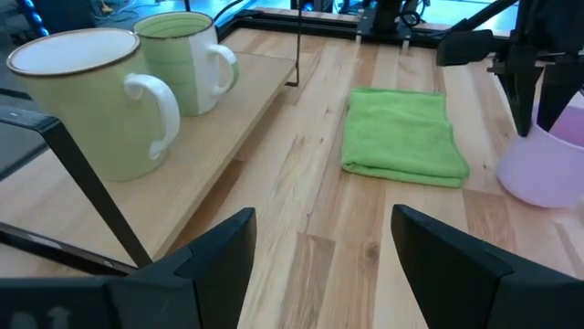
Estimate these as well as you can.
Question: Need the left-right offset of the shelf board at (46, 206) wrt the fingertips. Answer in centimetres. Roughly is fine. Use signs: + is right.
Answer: -24

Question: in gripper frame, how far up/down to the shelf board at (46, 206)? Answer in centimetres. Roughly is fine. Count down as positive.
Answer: 7

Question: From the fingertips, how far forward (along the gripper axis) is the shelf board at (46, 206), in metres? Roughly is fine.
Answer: 0.15

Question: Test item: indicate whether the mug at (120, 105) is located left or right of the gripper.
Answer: left

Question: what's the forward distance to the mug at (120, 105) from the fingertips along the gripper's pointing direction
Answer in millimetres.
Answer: 151

